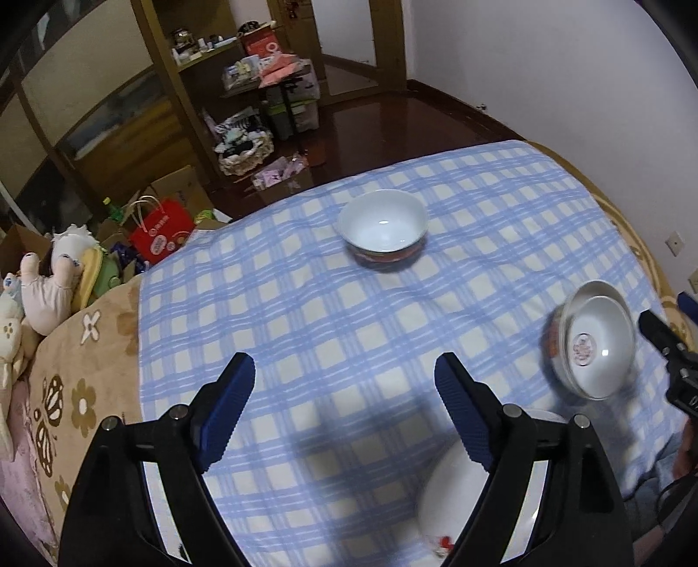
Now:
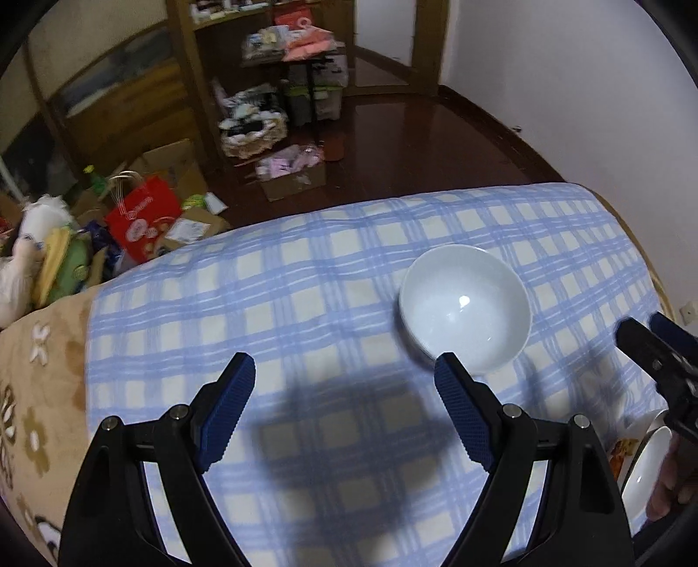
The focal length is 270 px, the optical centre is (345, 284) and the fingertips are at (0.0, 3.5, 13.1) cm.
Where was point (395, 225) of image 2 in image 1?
[345, 192]
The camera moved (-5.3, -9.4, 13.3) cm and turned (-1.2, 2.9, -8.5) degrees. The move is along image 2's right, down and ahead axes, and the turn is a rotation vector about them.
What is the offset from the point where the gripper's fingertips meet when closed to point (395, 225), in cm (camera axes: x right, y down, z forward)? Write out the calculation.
Match in image 1: (345, 192)
Lens distortion: small
Without the rotation = (345, 192) rotated by (1.2, -2.9, 8.5) degrees = (345, 186)
Shift in x = 345 − 395 = -50 px
Pixels from centre = 345 − 345 = 0 px
Depth = (focal length × move right − pixels from centre × move ahead) / shift = (270 × (-5.3) − 0 × 13.3) / (-50) = (-1431 − 0) / (-50) = -1431 / (-50) = 28.6 cm
Right of the camera ≈ 5.4 cm
Down from the camera ≈ -6.4 cm
Offset = (right, down, depth) − fingertips = (5.4, -6.4, 28.6) − (0.0, 3.5, 13.1) = (5.4, -9.9, 15.5) cm
Between the fingers? no
